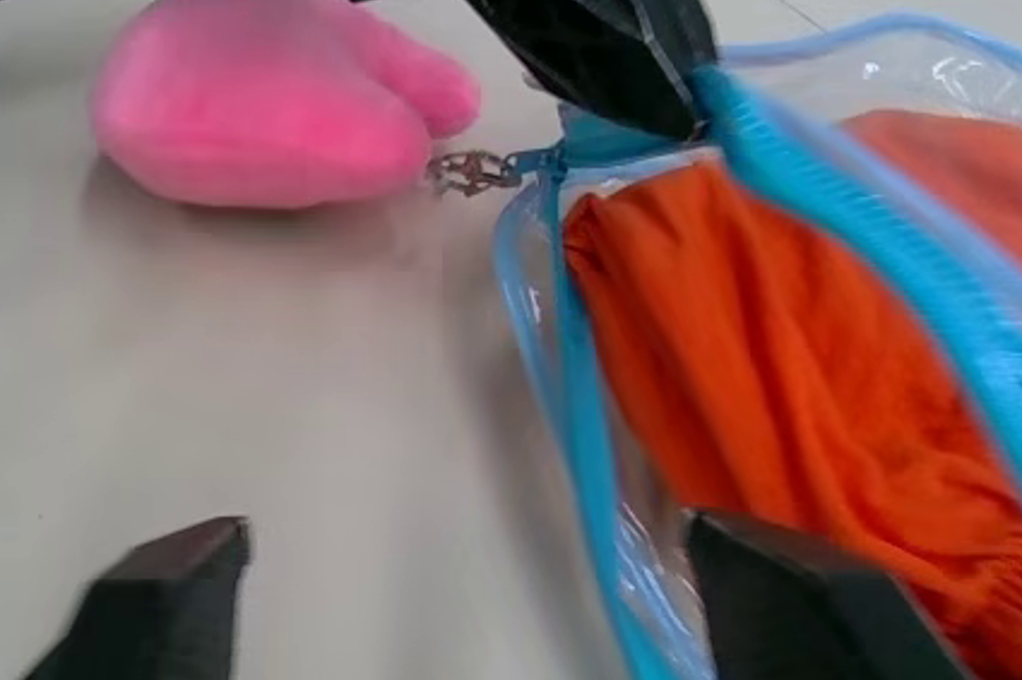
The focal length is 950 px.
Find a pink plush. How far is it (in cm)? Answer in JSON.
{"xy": [260, 94], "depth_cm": 23.4}
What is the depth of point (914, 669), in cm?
6.5
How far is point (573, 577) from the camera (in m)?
0.21
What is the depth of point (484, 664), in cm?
19.9
